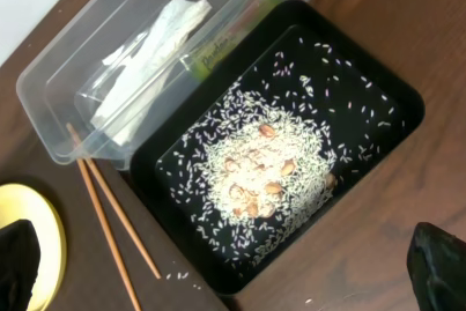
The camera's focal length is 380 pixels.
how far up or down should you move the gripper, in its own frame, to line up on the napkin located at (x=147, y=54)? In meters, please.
Down by 0.055 m.

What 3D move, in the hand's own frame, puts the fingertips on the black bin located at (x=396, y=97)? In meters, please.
Right by 0.175 m, then down by 0.066 m, then forward by 0.277 m.

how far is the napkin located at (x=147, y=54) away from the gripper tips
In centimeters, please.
41.2 cm.

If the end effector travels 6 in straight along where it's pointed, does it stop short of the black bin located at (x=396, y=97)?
Yes.

